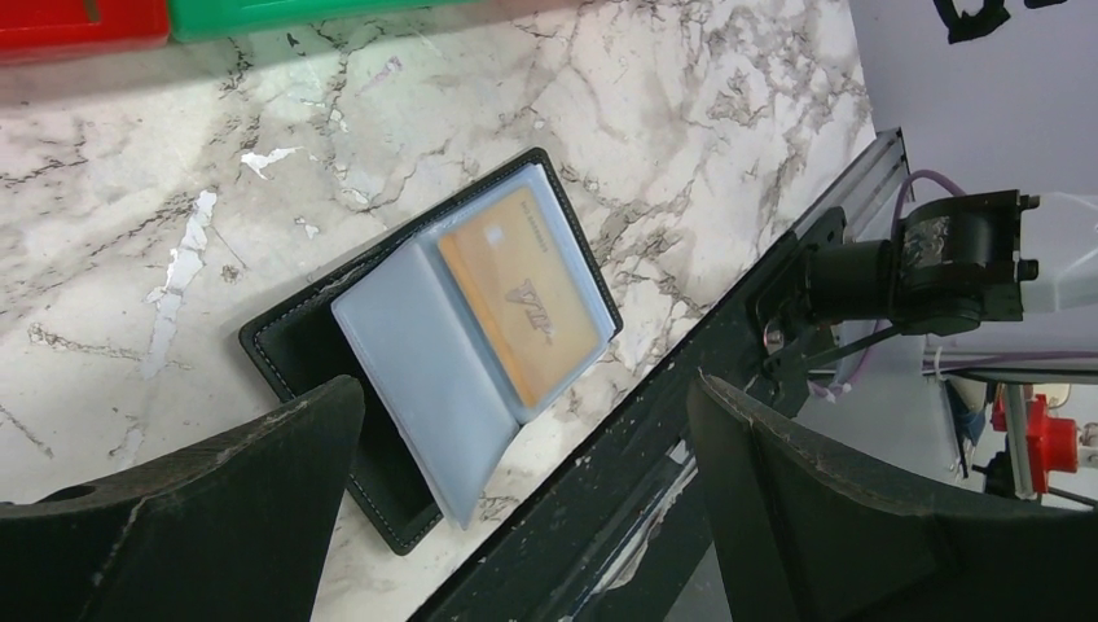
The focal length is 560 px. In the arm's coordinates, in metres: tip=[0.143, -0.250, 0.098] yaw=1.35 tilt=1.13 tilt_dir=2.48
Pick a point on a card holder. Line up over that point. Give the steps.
Card holder: at (295, 344)
Spot straight below the gripper: (406, 383)
Error right in the image ≈ -0.033 m
Error up in the image ≈ 0.014 m
Image right, in the arm's axes = (cos(yaw), sin(yaw)) = (cos(1.35), sin(1.35)) = (0.219, 0.976)
Image up, in the arm's axes = (-sin(yaw), cos(yaw)) = (-0.976, 0.219)
Move = error right × image right + error up × image up = -0.033 × (0.219, 0.976) + 0.014 × (-0.976, 0.219) = (-0.021, -0.029) m
New position = tip + move = (0.143, -0.250) + (-0.021, -0.029) = (0.122, -0.279) m
Distance to move = √((-0.021)² + (-0.029)²) = 0.036 m
Already lined up (within 0.02 m)? 0.036 ≥ 0.02, so no
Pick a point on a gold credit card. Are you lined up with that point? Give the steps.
Gold credit card: at (501, 253)
Spot straight below the gripper: (406, 383)
Error right in the image ≈ 0.048 m
Error up in the image ≈ 0.054 m
Image right, in the arm's axes = (cos(yaw), sin(yaw)) = (cos(1.35), sin(1.35)) = (0.219, 0.976)
Image up, in the arm's axes = (-sin(yaw), cos(yaw)) = (-0.976, 0.219)
Move = error right × image right + error up × image up = 0.048 × (0.219, 0.976) + 0.054 × (-0.976, 0.219) = (-0.042, 0.059) m
New position = tip + move = (0.143, -0.250) + (-0.042, 0.059) = (0.101, -0.191) m
Distance to move = √((-0.042)² + 0.059²) = 0.072 m
Lined up (within 0.02 m)? 0.072 ≥ 0.02, so no
